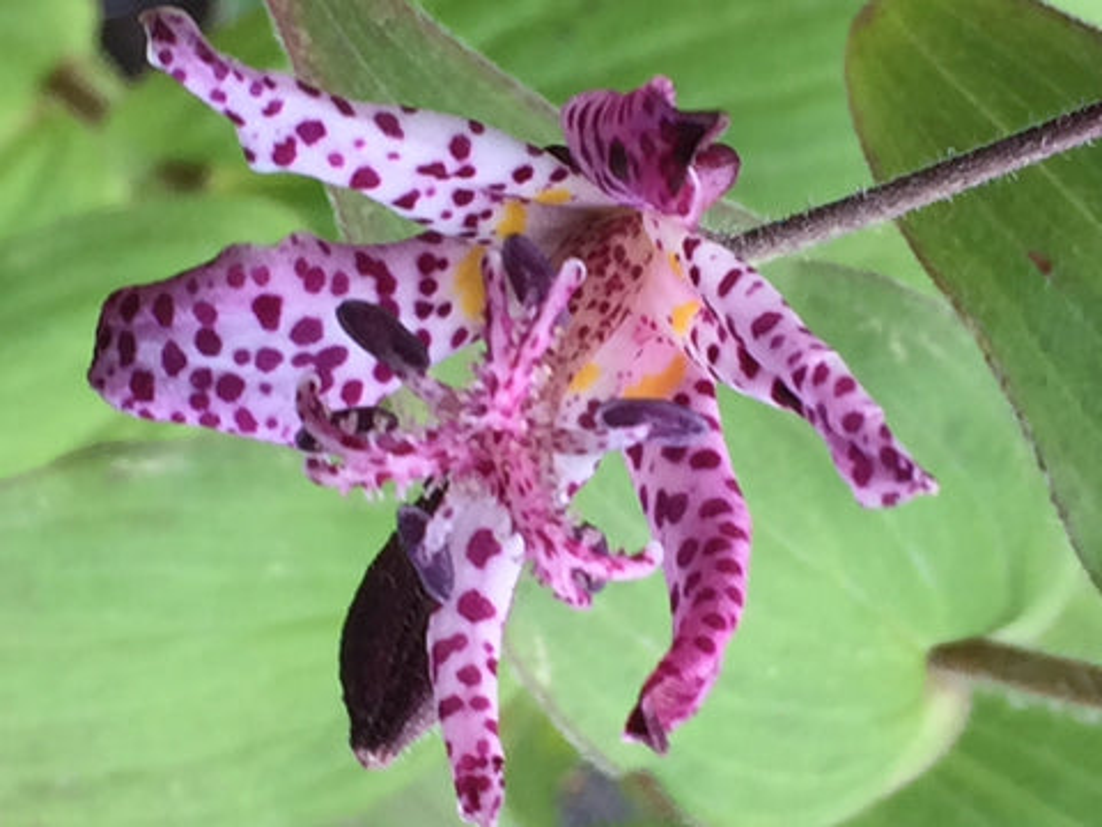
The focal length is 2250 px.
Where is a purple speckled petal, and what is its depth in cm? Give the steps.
Position in the image: (373, 143)
Endpoints: (152, 60), (607, 203)
Apparent span = sqrt((607 - 152)^2 + (203 - 60)^2) = 477 px
Real span: about 2.7 cm
Distance from the camera = focal length * real span / apparent span = 2250 * 2.7 / 477 = 12.7 cm
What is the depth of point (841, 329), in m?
0.17
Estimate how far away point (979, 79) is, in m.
0.16
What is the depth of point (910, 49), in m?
0.15
